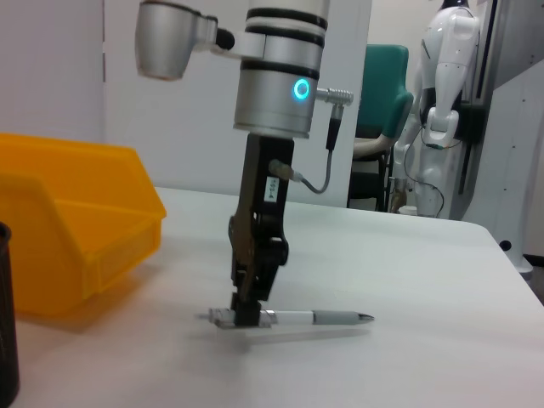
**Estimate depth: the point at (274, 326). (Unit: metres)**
roughly 0.428 m

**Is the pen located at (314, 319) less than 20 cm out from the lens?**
no

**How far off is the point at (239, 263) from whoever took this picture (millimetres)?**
roughly 361 mm

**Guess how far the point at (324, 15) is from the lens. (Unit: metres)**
roughly 0.322 m

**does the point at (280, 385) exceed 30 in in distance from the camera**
no

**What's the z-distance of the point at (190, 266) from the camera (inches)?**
roughly 21.3 in

